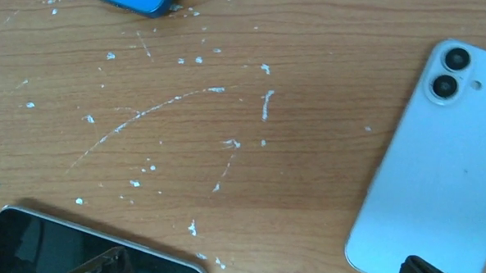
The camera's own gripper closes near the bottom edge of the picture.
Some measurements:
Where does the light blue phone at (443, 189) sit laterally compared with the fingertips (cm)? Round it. 10 cm right or so.
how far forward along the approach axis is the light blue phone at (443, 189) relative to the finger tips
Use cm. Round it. Roughly 8 cm ahead of the tips.
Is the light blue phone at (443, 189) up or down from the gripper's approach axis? It's down.
